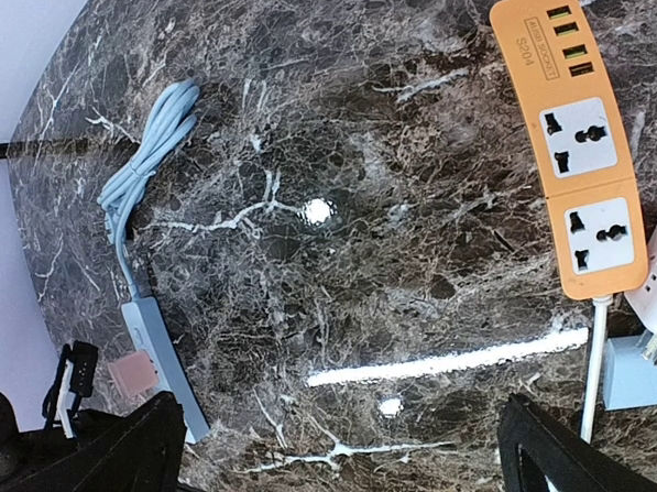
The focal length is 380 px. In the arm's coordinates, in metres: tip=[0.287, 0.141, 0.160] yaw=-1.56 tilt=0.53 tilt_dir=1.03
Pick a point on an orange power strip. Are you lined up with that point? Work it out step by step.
Orange power strip: at (541, 29)
Where the gripper would land: (451, 273)
Gap right in the image ≈ 0.051 m
Gap up in the image ≈ 0.137 m
Image right, in the arm's axes = (cos(yaw), sin(yaw)) = (cos(-1.56), sin(-1.56)) = (0.011, -1.000)
Image up, in the arm's axes = (-sin(yaw), cos(yaw)) = (1.000, 0.011)
Move = gap right · image right + gap up · image up = 0.051 · (0.011, -1.000) + 0.137 · (1.000, 0.011) = (0.138, -0.049) m
Target = tip + move = (0.287, 0.141) + (0.138, -0.049) = (0.425, 0.092) m
Distance to move = √(0.138² + (-0.049)²) = 0.146 m
Lined up (within 0.02 m)? 0.146 ≥ 0.02, so no
